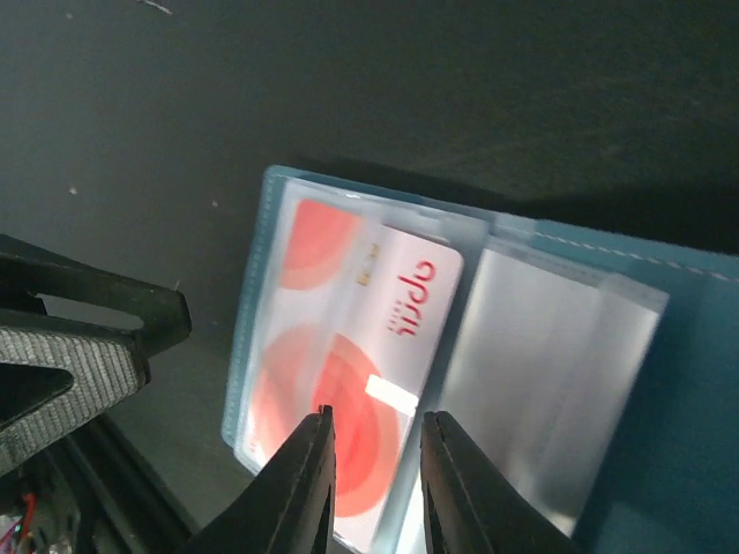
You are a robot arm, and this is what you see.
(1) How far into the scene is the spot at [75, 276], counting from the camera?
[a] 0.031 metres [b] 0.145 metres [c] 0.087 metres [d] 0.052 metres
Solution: b
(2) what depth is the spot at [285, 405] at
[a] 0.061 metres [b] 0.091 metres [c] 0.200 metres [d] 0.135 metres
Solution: d
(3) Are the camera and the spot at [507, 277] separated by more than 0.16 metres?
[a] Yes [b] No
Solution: b
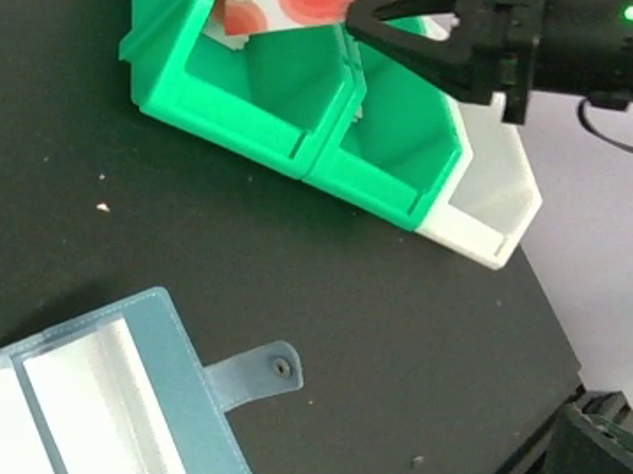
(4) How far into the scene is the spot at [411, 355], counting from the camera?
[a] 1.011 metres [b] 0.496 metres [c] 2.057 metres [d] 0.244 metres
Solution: b
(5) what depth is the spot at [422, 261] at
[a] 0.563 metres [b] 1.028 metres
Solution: a
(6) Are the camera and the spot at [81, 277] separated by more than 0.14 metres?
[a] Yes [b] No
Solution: a
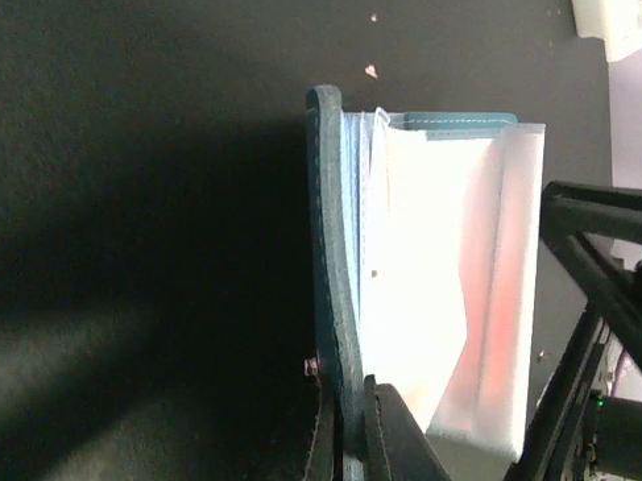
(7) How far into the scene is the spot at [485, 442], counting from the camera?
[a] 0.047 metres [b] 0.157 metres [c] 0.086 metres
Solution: b
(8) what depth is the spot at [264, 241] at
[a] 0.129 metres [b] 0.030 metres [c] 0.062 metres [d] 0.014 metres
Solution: a
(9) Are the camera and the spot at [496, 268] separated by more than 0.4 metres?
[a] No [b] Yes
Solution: a
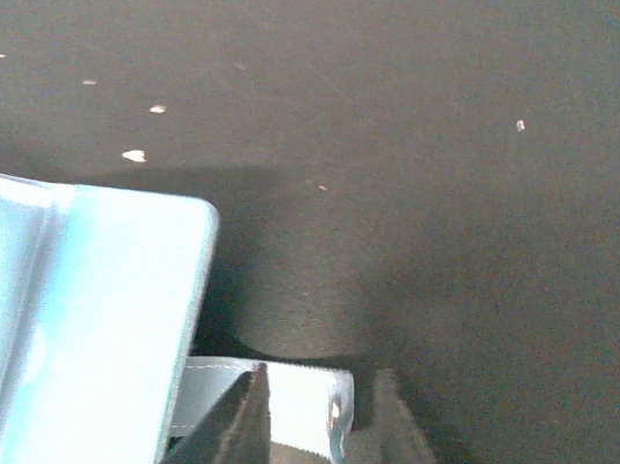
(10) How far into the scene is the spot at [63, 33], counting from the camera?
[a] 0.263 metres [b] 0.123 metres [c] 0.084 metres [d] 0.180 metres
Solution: d
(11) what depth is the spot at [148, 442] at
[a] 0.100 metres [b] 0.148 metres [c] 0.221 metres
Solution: a
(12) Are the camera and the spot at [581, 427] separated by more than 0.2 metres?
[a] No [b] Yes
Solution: a
